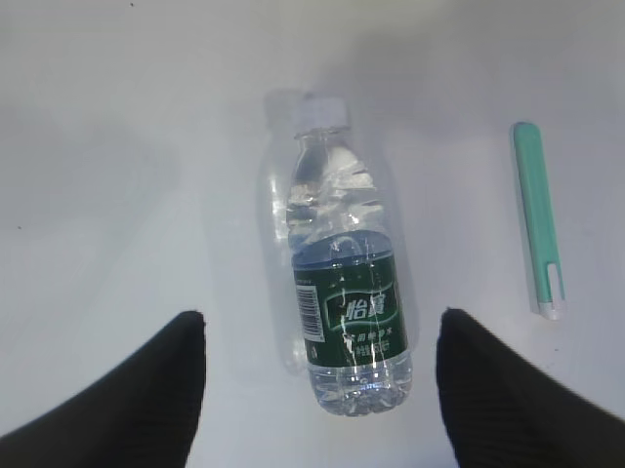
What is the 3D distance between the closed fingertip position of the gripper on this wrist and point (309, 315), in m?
0.147

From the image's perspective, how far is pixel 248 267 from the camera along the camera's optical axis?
309 millimetres

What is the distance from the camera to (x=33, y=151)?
30.1 centimetres

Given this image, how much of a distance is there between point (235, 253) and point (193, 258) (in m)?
0.027

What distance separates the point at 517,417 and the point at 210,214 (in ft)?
0.826

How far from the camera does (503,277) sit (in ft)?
1.049

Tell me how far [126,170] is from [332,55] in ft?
0.494

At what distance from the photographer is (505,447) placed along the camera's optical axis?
0.273 feet

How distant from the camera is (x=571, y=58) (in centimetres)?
32.1

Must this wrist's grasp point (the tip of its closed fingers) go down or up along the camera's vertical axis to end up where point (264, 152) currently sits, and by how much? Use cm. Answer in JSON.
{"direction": "up", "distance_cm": 7.4}

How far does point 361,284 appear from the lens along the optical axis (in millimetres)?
257

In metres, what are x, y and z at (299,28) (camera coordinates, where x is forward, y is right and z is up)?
(0.310, -0.009, 0.122)

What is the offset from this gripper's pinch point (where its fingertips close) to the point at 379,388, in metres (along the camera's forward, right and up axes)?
(0.137, 0.033, -0.059)

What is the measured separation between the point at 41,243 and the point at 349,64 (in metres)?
0.224

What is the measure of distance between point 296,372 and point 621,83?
28.9 centimetres

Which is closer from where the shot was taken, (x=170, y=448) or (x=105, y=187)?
(x=170, y=448)

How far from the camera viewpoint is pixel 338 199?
0.276m

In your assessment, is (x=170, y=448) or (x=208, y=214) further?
(x=208, y=214)

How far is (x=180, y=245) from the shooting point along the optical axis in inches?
12.06

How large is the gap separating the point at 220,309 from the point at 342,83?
0.545 feet

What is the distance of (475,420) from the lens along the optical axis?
0.317 feet

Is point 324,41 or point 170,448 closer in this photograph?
point 170,448

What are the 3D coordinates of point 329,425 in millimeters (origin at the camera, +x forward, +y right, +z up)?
(313, 11, -135)

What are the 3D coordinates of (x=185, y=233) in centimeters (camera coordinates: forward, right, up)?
(30.6, -8.1, -1.0)

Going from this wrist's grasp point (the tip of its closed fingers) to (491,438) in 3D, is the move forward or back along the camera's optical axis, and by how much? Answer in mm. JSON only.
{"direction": "back", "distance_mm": 32}
